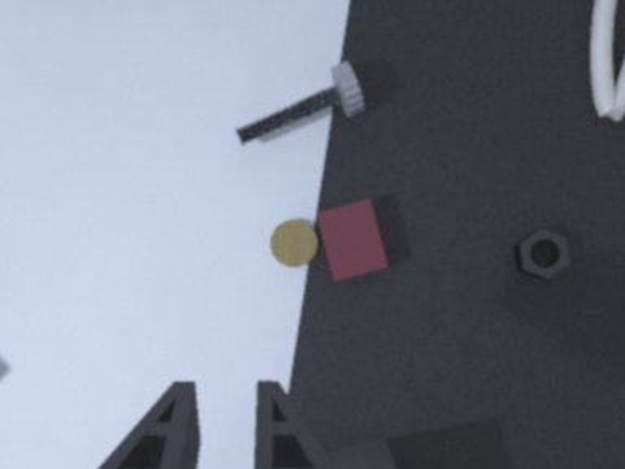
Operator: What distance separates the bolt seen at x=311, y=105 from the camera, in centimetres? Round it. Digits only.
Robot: 21
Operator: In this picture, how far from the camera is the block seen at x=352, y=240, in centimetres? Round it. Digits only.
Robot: 21
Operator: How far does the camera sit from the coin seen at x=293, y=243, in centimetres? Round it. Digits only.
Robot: 22
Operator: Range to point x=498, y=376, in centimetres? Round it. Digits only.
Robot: 21
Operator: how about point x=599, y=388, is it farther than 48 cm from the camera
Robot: No.
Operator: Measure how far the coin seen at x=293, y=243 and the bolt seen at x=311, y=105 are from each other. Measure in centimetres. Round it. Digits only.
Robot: 5
